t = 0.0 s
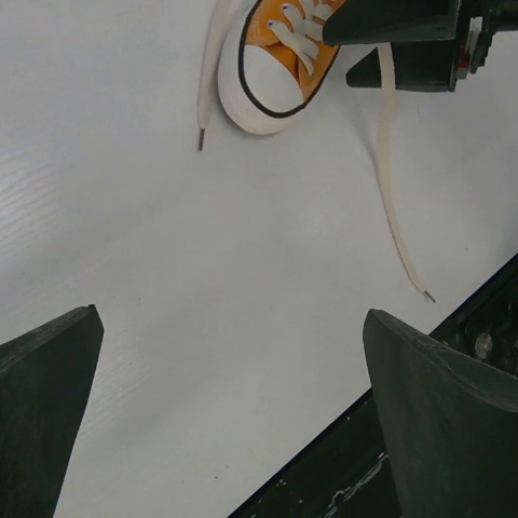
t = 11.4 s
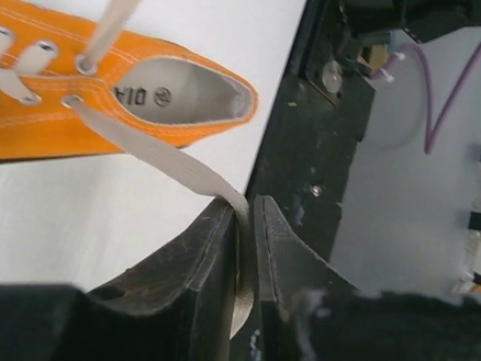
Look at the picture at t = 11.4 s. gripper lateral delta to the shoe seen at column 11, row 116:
left: 4.0 inches
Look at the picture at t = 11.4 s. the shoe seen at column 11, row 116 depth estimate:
7.9 inches
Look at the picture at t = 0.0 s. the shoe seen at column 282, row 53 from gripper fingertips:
10.8 inches
